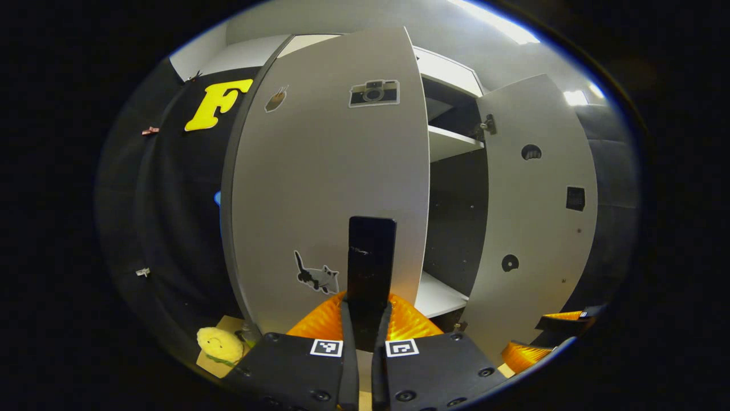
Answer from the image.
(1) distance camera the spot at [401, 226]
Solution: 130 mm.
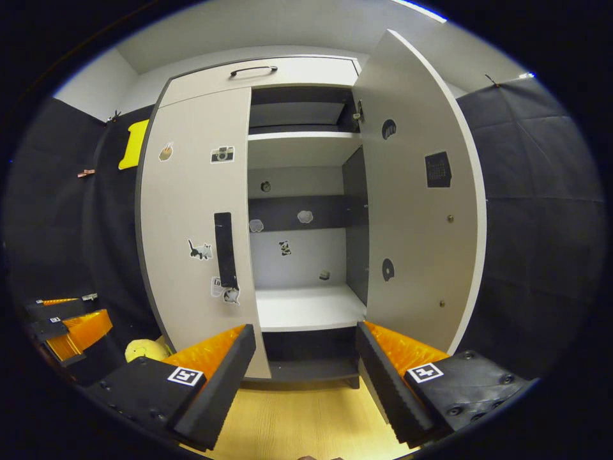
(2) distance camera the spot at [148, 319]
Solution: 562 mm.
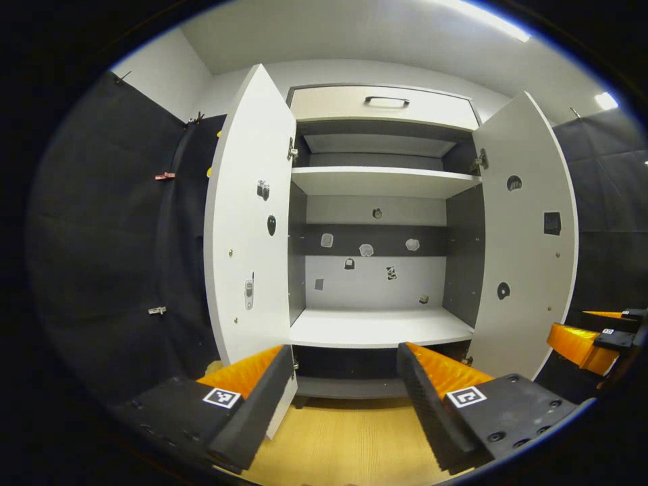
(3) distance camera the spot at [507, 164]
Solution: 282 mm.
